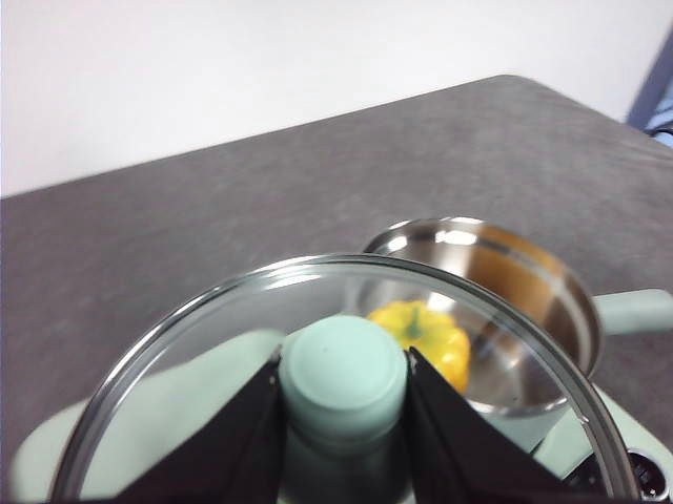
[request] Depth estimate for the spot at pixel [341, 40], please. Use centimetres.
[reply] Approximately 69.5 cm
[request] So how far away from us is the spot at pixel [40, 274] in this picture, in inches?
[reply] Approximately 18.5 in
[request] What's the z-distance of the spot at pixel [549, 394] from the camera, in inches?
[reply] Approximately 6.3 in
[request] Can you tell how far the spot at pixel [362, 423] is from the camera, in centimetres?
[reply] Approximately 10.1 cm
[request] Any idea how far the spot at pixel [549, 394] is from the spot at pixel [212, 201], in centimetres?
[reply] Approximately 49.1 cm
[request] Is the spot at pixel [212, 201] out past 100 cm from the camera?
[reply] Nope
